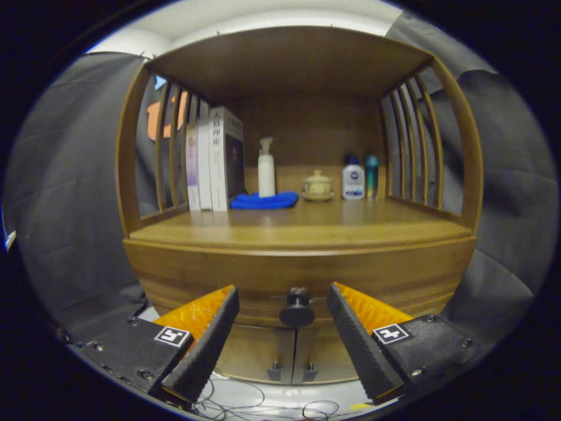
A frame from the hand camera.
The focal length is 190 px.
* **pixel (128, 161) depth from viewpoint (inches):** 8.3
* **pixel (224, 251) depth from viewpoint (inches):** 7.7
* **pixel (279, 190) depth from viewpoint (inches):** 20.8
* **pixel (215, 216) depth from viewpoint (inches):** 13.3
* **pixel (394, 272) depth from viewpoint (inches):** 6.9
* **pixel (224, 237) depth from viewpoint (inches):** 8.8
